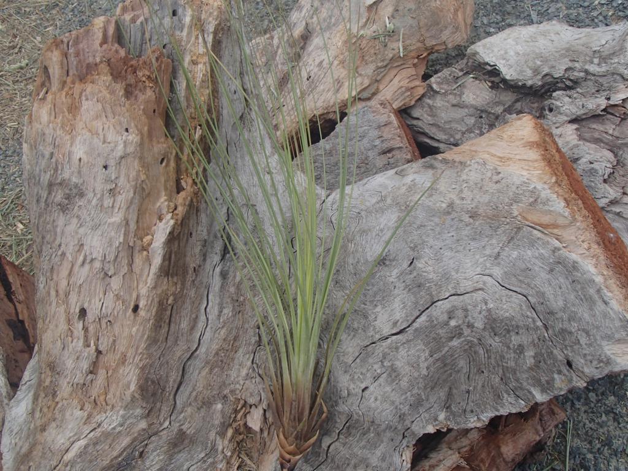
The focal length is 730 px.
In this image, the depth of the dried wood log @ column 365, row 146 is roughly 94.2 centimeters.
